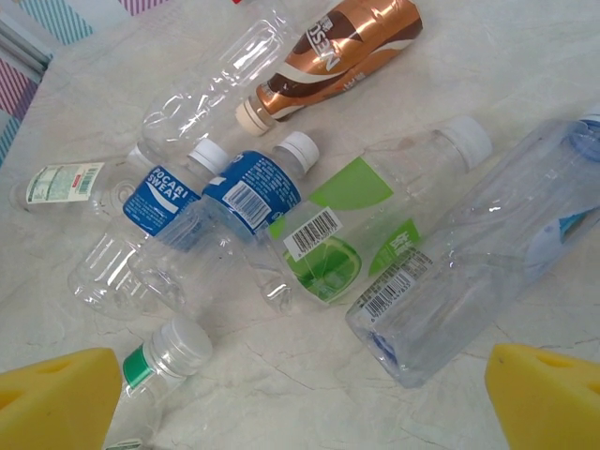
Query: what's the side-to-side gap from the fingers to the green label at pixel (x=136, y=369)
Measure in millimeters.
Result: 107 millimeters to the left
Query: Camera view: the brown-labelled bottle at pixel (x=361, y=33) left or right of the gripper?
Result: right
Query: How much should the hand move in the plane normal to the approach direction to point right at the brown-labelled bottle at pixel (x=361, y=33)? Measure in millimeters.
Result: 45 millimeters to the right, 81 millimeters up
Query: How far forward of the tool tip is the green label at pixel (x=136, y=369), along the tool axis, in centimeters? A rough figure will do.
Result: 11 centimeters
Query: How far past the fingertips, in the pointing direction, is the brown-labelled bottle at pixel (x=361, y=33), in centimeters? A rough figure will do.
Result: 23 centimeters
